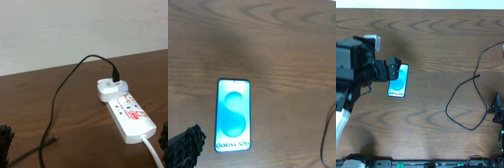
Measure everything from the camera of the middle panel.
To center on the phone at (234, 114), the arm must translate left.
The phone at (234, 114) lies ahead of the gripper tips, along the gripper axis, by 20.2 cm.
